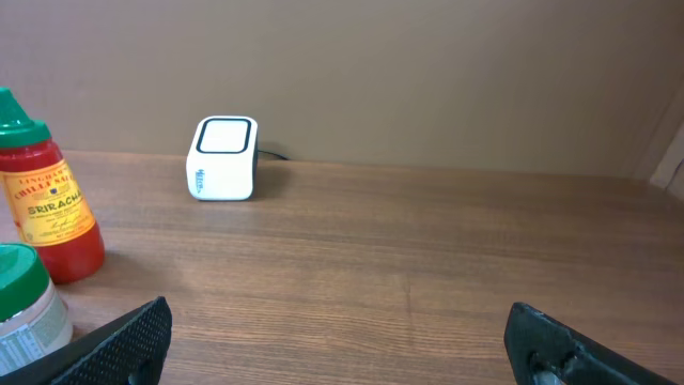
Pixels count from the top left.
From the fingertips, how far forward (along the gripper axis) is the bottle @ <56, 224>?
Estimated 7.7 inches.
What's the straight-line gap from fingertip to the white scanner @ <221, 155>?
About 16.8 inches from the white scanner @ <221, 155>.
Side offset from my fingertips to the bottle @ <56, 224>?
My estimate is 10.1 inches to the left.
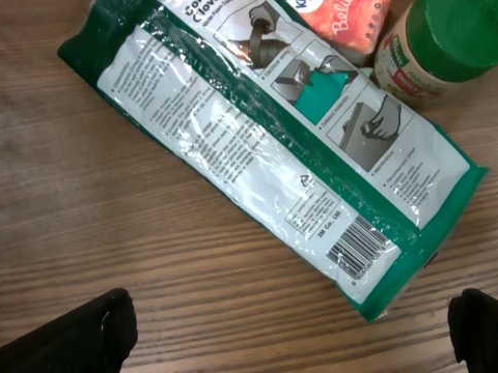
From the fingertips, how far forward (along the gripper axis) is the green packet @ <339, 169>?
Estimated 5.3 inches.
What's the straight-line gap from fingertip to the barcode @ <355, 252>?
About 5.6 inches from the barcode @ <355, 252>.
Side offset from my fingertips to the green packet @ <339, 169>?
My estimate is 1.1 inches to the right.
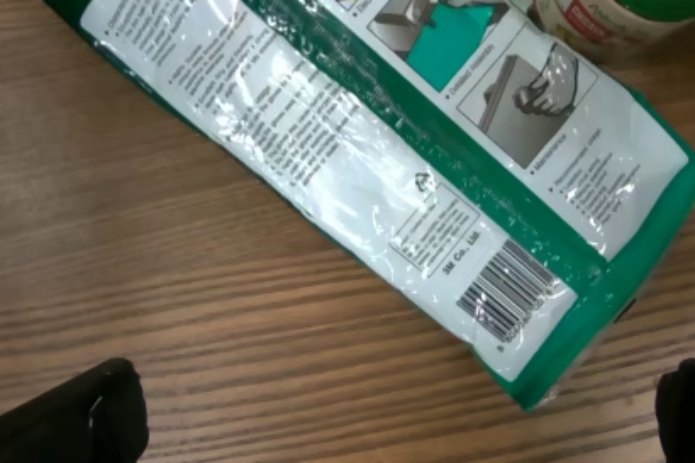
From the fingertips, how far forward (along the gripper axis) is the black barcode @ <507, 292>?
Estimated 4.7 inches.
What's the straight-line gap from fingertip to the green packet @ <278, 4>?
About 6.6 inches from the green packet @ <278, 4>.
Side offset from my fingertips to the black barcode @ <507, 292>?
My estimate is 1.6 inches to the right.
